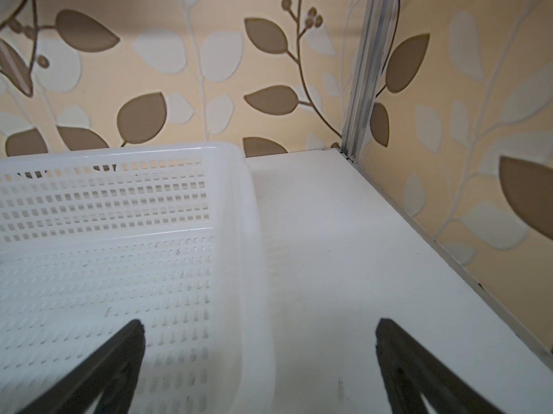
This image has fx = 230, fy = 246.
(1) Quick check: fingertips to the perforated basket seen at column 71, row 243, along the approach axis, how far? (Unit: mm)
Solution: Looks like 181 mm.
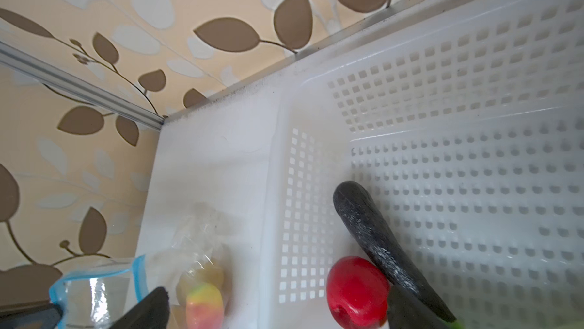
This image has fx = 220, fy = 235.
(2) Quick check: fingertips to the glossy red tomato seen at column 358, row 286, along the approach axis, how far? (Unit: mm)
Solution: Looks like 72 mm.
